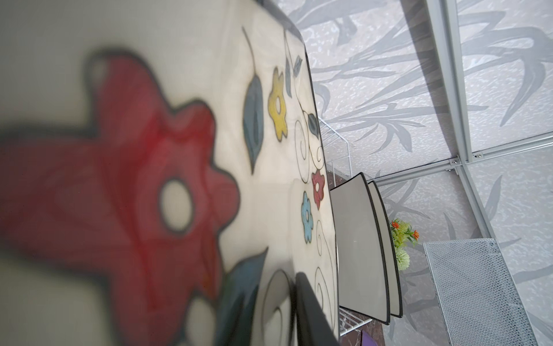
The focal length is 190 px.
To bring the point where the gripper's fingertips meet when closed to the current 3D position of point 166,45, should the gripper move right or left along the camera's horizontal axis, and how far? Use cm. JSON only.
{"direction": "left", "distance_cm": 2.9}

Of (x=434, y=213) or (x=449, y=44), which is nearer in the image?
(x=449, y=44)

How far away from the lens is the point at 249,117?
0.081 m

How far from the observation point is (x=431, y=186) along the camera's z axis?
782 mm

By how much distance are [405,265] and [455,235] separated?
11.70 inches

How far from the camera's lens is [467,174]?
0.696 m

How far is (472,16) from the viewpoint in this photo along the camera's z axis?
1.037ft

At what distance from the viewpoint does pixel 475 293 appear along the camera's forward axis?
622mm

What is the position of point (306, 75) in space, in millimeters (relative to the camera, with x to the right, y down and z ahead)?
(26, -78, 169)

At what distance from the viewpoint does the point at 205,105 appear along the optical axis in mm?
61

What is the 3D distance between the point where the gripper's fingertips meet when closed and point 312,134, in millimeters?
119

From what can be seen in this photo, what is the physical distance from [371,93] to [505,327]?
74.6 centimetres

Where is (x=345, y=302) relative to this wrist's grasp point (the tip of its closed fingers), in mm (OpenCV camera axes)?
(130, 176, 267)

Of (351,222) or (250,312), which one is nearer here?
(250,312)

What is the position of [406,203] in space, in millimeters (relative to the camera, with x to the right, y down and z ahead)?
(561, 123, 830)

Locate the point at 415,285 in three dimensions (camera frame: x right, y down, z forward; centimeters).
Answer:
(53.6, 40.4, 74.0)

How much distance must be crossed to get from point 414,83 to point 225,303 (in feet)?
1.795

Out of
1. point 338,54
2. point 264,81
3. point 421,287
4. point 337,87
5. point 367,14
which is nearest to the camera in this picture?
point 264,81

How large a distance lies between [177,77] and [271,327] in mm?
77

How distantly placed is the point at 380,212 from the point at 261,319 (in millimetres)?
362

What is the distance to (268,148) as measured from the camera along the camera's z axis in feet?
0.311

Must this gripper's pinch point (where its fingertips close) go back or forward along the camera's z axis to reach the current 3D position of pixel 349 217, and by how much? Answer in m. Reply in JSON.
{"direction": "forward", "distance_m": 0.281}

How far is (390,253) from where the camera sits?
1.107 ft

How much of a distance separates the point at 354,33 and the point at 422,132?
43.1cm

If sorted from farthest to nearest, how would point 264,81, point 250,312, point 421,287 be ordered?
point 421,287, point 264,81, point 250,312

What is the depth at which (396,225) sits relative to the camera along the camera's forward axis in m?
0.629

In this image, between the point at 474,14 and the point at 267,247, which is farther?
the point at 474,14
